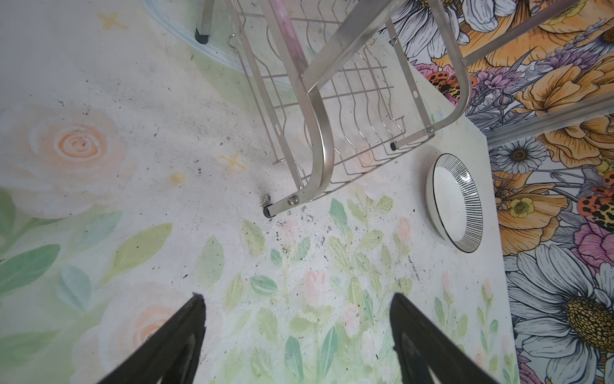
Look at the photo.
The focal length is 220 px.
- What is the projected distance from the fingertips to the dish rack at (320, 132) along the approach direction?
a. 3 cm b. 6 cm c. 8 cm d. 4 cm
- c
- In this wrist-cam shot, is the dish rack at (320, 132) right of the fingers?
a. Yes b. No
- a
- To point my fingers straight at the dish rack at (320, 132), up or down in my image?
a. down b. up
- b
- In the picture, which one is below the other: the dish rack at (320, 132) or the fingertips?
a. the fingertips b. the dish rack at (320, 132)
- a
